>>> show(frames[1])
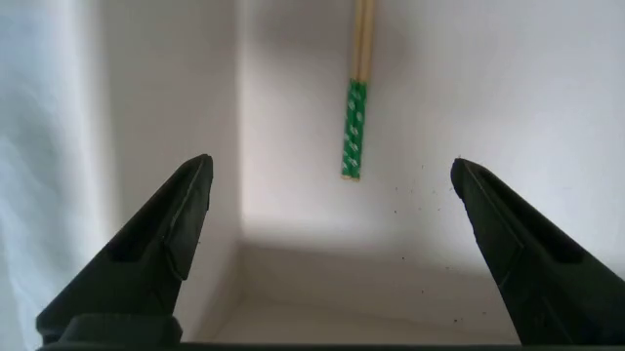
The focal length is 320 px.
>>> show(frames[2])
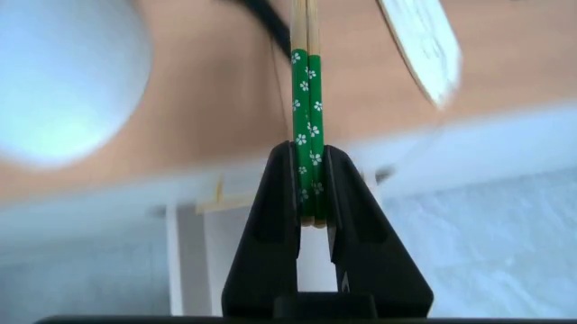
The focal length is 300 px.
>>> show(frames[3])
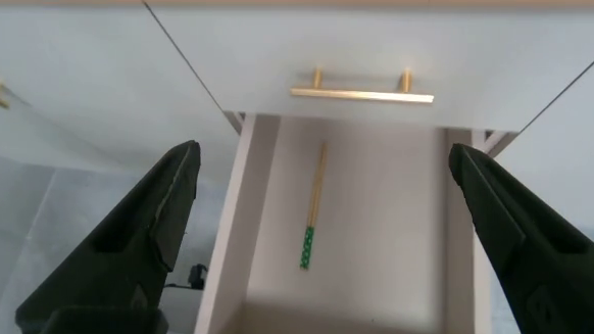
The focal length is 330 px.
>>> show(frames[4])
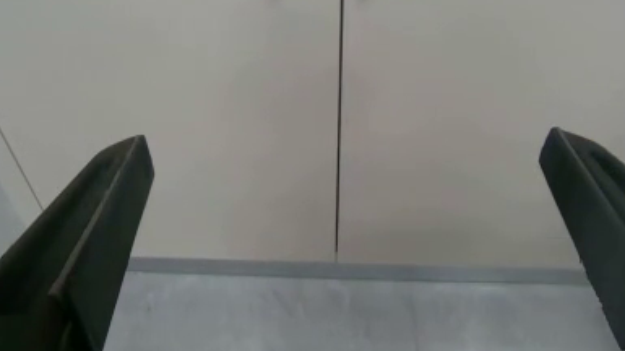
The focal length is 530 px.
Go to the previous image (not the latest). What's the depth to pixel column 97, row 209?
106 cm
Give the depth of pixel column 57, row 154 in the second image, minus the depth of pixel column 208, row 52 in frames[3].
-9 cm
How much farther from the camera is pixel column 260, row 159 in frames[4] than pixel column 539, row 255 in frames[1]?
53 cm
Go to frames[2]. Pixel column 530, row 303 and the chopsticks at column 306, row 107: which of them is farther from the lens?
pixel column 530, row 303
